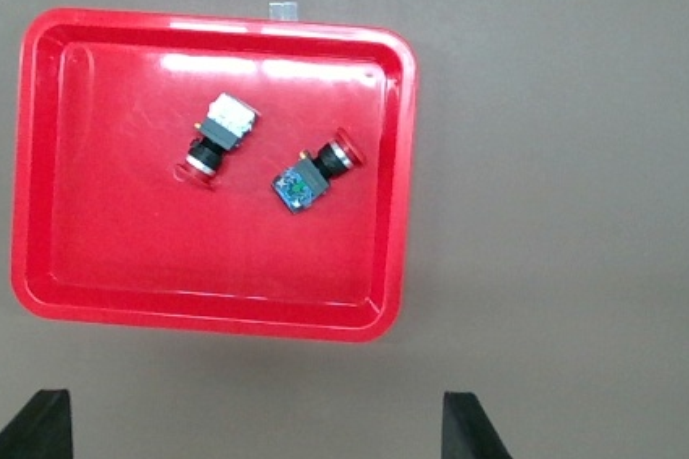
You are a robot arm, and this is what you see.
Projected onto the approach axis, the distance from the fingertips to the red tray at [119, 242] comes to 392 millimetres.
The horizontal offset in the image from the tool tip to the red tray is 150 millimetres left.
